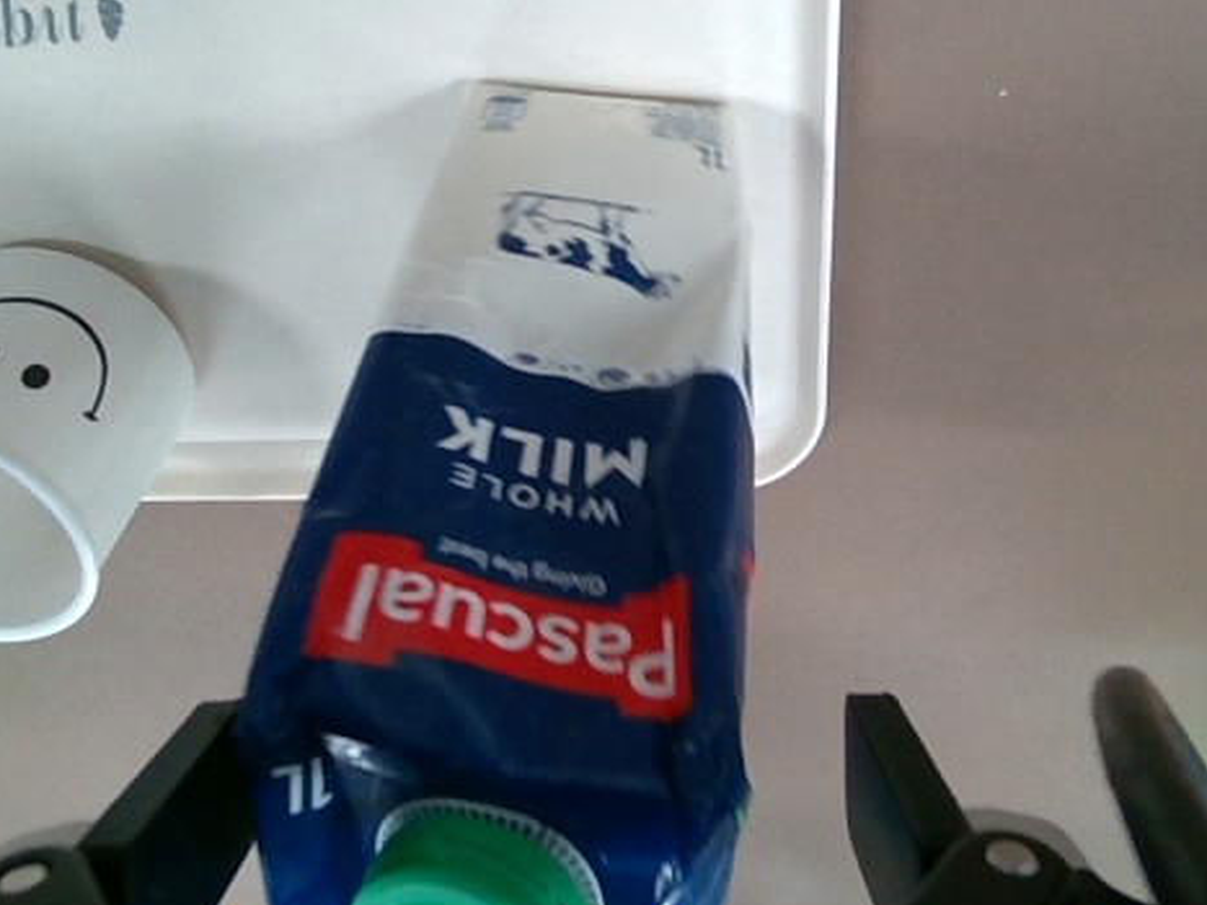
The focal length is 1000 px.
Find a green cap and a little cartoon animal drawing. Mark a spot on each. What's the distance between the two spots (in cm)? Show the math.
Green cap: pixel (463, 888), depth ~ 11.5 cm
Little cartoon animal drawing: pixel (562, 228), depth ~ 21.5 cm
Difference in the image plane ~ 8.8 cm
Depth difference = 21.5 - 11.5 = 10.0 cm
Total distance = sqrt(difference in the image plane**2 + depth difference**2) = sqrt(8.8**2 + 10.0**2) = 13.3 cm
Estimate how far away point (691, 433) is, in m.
0.174
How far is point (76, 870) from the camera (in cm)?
10.6
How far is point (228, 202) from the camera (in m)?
0.305
